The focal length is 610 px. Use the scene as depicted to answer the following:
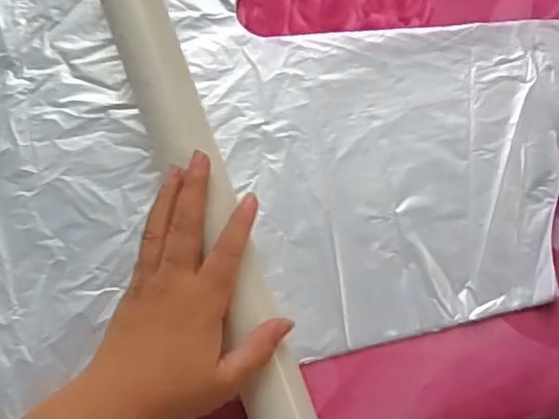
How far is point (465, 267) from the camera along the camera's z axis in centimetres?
40.1

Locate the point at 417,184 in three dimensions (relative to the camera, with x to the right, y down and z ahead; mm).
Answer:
(93, -17, 409)

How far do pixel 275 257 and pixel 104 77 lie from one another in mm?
169

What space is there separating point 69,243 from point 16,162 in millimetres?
66

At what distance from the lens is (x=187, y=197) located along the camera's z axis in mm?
359

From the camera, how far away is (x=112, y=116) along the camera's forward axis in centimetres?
41.7

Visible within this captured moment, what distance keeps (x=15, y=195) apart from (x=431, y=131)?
0.925ft

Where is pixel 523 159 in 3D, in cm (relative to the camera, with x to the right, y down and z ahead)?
(16.5, -3.4, 40.9)

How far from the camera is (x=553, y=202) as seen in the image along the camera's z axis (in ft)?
1.32

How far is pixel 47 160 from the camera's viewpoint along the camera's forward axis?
413mm

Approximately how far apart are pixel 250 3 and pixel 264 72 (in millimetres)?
52

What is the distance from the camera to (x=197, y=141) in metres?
0.38

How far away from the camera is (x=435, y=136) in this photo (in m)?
0.41

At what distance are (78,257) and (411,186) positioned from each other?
0.744 ft

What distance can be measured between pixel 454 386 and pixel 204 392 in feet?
0.55

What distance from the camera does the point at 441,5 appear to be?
0.43 metres

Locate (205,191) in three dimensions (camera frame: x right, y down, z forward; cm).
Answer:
(-4.4, -1.1, 36.5)

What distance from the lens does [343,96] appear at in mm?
418
